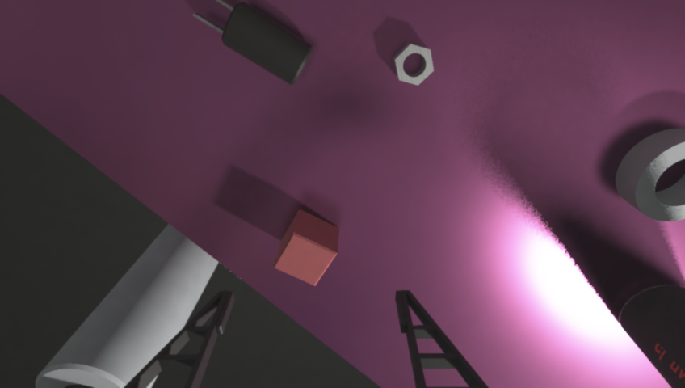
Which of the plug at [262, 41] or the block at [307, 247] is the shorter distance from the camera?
The plug is nearer the lens.
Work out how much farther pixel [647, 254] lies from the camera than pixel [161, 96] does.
It's 40 millimeters farther away.
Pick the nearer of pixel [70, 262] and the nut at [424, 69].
The nut at [424, 69].
